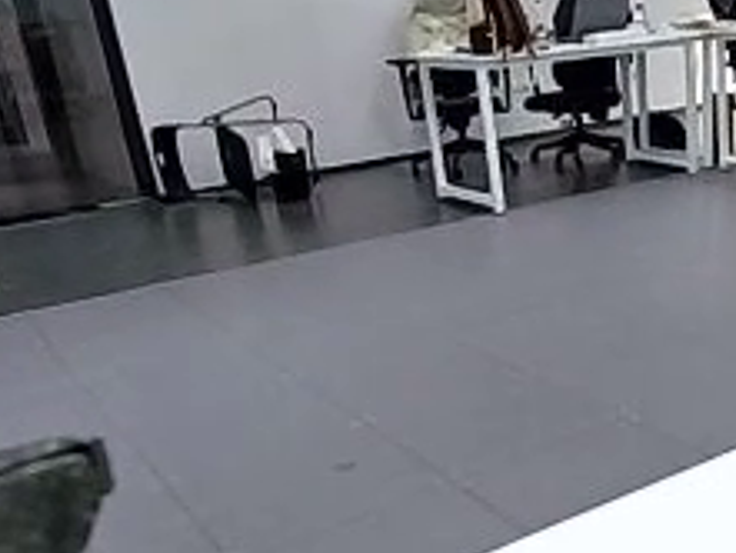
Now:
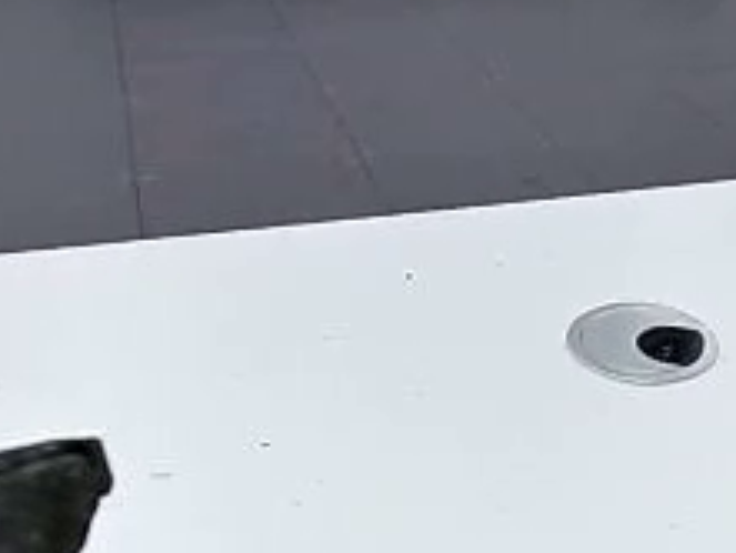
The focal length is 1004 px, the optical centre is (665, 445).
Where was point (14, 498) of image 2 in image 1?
on the gripper
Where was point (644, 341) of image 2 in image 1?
out of view
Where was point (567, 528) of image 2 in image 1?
out of view
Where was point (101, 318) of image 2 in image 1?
out of view
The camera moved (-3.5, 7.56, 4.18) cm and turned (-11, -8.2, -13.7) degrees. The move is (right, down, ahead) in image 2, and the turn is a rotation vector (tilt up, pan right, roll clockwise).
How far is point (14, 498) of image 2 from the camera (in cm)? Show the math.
In image 1: it moves with the camera, so can't triangulate
Estimated depth ~ 8.5 cm
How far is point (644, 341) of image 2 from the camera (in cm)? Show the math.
In image 1: out of view, so can't triangulate
Estimated depth ~ 41.1 cm
